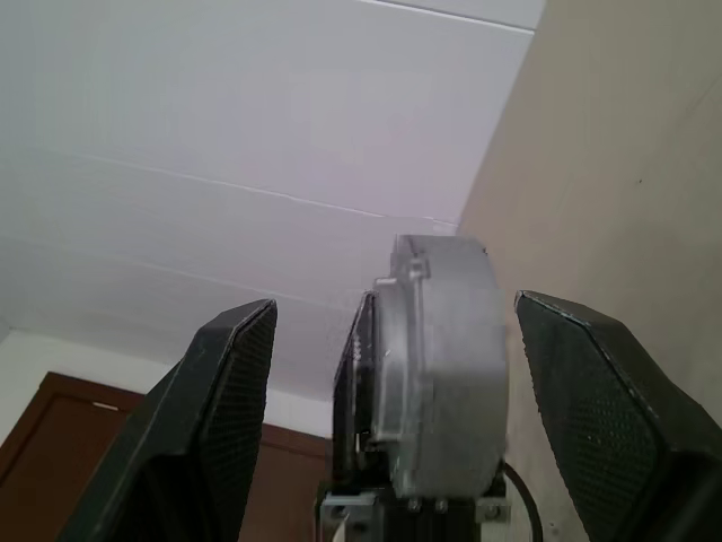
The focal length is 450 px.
Distance, point (x=413, y=459) to point (x=612, y=414), in centimetres? A rough figure will do.
Answer:
Around 4 centimeters.
Length of the straight line joining point (x=481, y=478) and point (x=258, y=339), in centimetres? A rough figure will do.
Answer:
Straight line: 6 centimeters.
Tell me how far into the scene point (x=258, y=339) sits, measured from the camera. (Unit: centimetres) A rough figure will do.
Answer:
It's 9 centimeters away.
What's the range from the camera to point (x=612, y=414), in centimetres? A rough figure will do.
Answer:
I'd estimate 7 centimeters.
Let me know whether point (x=195, y=417) is farther from the camera than 4 centimeters. Yes or no?
Answer:
yes
